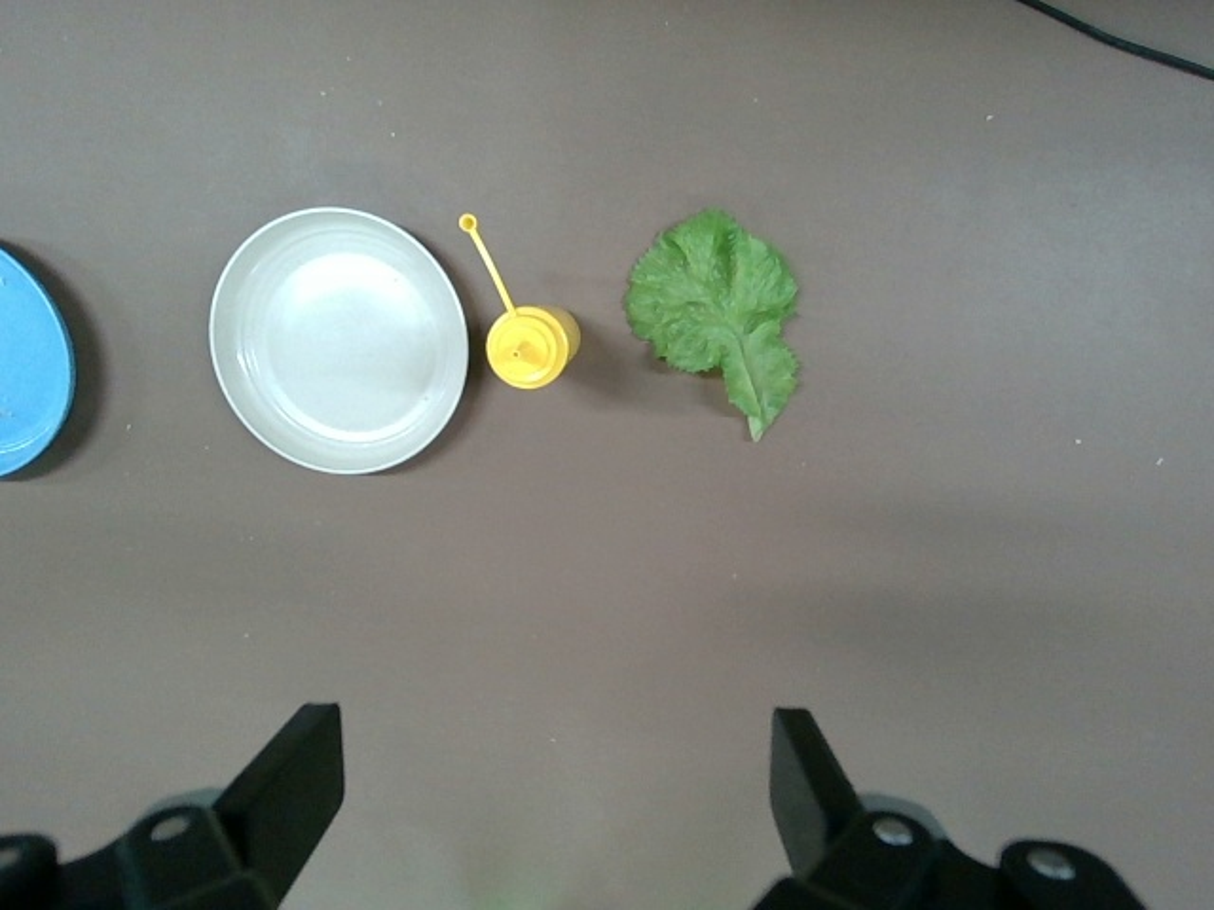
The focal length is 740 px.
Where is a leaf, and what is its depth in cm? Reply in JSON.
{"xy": [710, 298], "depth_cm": 54.0}
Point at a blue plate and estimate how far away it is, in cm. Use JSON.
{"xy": [35, 345], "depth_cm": 56.9}
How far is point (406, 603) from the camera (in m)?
0.611
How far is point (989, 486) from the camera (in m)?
0.569
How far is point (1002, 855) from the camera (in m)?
0.098
